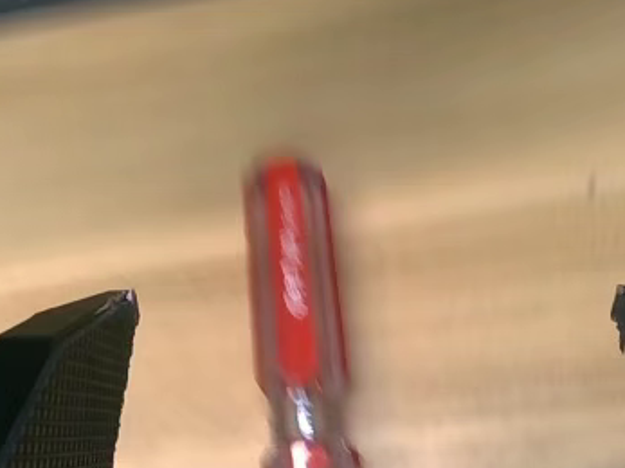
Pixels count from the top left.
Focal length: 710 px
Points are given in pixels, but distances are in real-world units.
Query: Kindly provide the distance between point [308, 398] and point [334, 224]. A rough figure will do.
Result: 6 cm
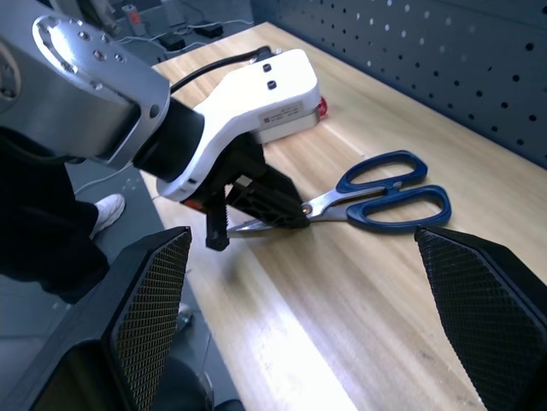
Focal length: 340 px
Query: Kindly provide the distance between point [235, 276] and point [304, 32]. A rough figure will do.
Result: 39 cm
